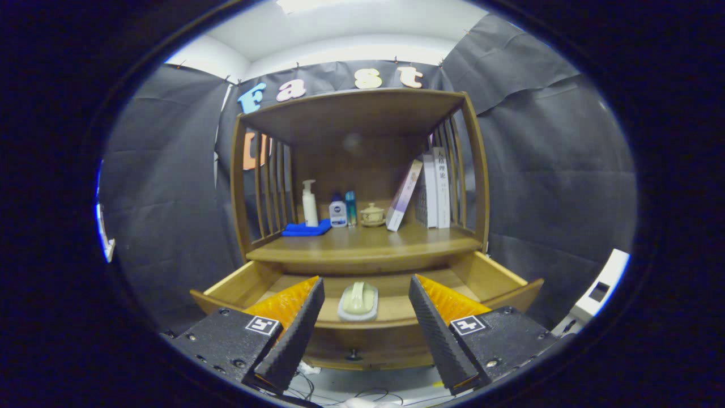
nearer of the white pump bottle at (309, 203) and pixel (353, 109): pixel (353, 109)
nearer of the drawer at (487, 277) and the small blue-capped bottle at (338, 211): the drawer
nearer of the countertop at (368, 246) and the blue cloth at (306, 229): the countertop
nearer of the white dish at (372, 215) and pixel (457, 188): pixel (457, 188)
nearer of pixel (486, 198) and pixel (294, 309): pixel (294, 309)
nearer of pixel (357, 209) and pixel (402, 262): pixel (402, 262)
